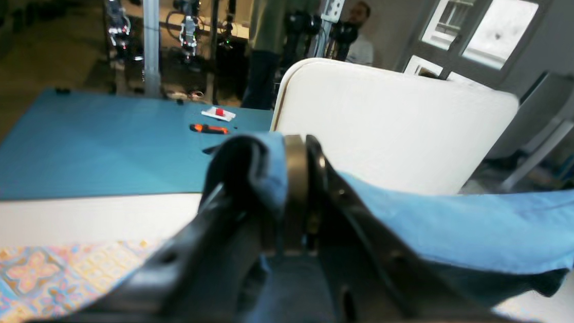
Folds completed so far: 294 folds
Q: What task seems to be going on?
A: Handling or folding cloth
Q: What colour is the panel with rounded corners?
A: The panel with rounded corners is white.
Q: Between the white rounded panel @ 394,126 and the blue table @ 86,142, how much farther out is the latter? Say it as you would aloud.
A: twenty-three centimetres
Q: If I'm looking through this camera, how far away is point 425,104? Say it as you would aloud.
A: sixty-nine centimetres
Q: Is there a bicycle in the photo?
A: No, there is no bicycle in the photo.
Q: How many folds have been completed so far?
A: So far, 294 folds have been completed.
